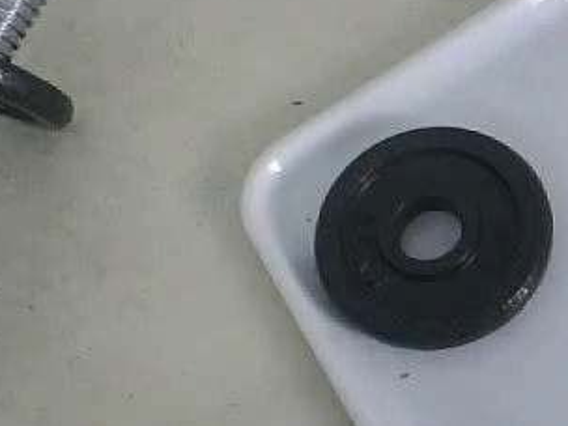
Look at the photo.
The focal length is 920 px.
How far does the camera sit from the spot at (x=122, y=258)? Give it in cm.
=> Roughly 40.7cm.
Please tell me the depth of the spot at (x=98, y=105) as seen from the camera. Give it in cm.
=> Roughly 45.3cm.
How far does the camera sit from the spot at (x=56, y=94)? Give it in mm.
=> Roughly 402mm.
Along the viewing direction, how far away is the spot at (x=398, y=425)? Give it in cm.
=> Roughly 33.1cm.
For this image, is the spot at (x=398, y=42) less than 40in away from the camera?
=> Yes.
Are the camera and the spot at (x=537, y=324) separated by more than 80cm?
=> No.
